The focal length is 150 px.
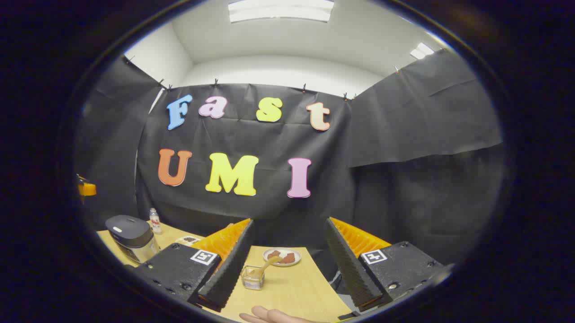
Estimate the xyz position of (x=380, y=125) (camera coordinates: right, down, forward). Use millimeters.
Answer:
(628, -298, 805)

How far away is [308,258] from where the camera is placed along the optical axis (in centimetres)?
66.2

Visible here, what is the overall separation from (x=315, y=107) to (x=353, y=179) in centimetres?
75.7

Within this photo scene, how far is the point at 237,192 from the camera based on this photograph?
0.95 m

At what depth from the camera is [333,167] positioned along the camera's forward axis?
107.9 cm

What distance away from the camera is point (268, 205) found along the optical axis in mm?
950

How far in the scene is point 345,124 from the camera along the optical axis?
1175mm

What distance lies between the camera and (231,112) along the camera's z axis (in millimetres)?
1053

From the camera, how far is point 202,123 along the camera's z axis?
3.195ft

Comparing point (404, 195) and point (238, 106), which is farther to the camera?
point (238, 106)

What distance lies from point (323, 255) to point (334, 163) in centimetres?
87.7

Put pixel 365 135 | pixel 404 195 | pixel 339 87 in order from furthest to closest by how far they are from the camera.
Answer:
pixel 339 87 → pixel 365 135 → pixel 404 195

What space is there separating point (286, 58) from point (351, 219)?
7.344 feet

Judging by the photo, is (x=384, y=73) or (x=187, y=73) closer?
(x=187, y=73)

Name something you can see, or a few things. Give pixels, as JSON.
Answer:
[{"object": "clear chopstick holder", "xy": [252, 281]}]

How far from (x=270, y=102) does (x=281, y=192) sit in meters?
0.83

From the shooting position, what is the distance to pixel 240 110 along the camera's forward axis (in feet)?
3.52

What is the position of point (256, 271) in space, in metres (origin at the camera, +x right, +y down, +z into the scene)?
(-0.125, 0.480, 0.408)
